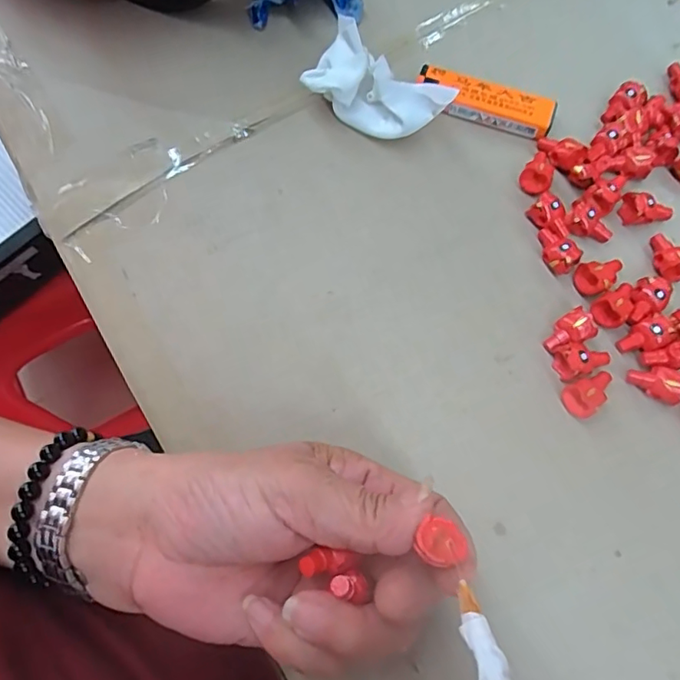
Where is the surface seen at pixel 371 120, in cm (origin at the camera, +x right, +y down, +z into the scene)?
(1.8, -12.6, 30.5)

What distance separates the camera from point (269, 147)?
0.315m

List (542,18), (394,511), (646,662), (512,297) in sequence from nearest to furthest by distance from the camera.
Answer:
(394,511)
(646,662)
(512,297)
(542,18)

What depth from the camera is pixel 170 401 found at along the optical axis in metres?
0.273

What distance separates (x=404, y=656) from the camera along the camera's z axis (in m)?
0.231

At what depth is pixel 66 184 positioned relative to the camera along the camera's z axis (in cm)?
31.5

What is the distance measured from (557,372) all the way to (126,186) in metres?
0.259

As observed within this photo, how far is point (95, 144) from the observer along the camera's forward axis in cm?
32.0

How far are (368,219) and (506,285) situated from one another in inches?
3.28

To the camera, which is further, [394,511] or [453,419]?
[453,419]

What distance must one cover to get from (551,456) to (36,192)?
322mm

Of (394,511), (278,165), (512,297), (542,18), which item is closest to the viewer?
(394,511)

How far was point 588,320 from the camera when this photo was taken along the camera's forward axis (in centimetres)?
26.0

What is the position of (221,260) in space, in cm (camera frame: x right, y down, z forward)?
(-6.5, -4.4, 29.2)

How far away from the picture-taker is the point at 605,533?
24.3 cm

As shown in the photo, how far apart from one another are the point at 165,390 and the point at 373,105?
0.197 meters

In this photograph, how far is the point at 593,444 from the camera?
0.838 feet

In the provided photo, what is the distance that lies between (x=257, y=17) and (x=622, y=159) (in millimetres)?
238

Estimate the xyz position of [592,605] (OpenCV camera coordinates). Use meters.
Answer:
(0.110, 0.116, 0.232)

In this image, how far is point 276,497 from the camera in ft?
0.607

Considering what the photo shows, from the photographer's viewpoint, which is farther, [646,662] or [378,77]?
[378,77]

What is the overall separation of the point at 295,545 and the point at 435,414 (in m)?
0.103

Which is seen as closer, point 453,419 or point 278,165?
point 453,419
